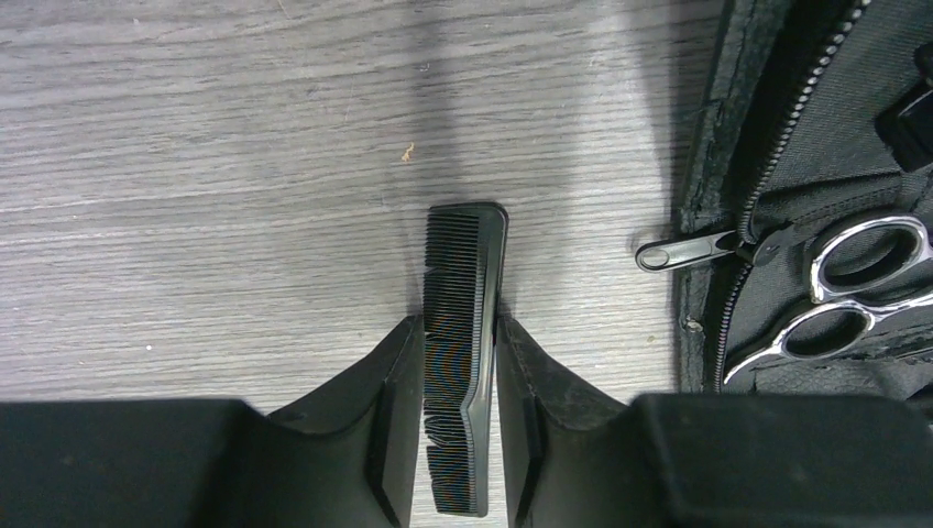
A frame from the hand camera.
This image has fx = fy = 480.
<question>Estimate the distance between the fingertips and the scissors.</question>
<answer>10.6 cm</answer>
